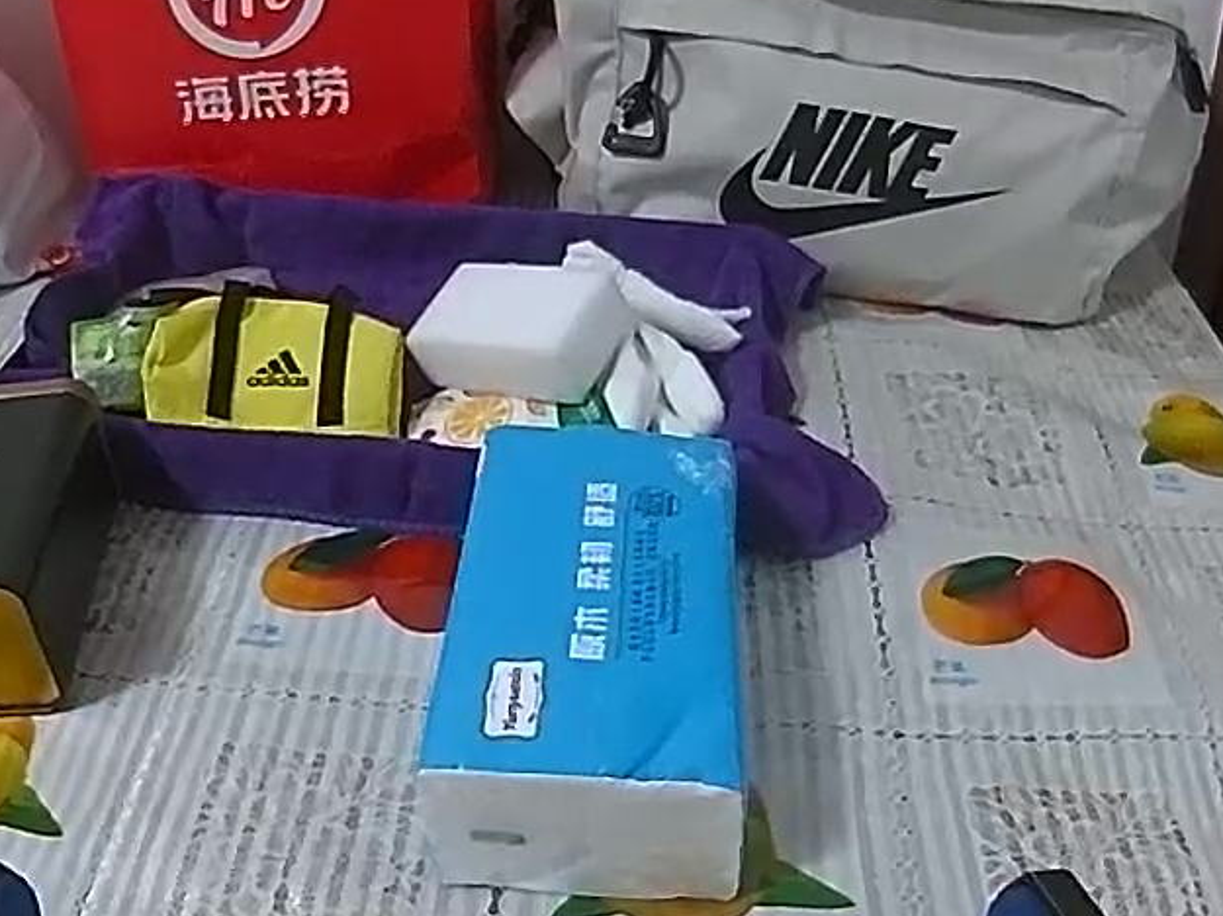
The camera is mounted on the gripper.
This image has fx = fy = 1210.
Input: Is the breadth of the blue tissue pack at [582, 715] smaller than 200 mm? (yes/no)
Output: Yes.
Input: the depth at the yellow pouch at [222, 363]? [millimetres]
Output: 491 mm.
Input: Estimate how far from the lens the purple cloth tray at [147, 229] is. [millimetres]
Output: 611 mm.
Input: how long the white sponge block at [505, 327] is? [millimetres]
Output: 89 mm.
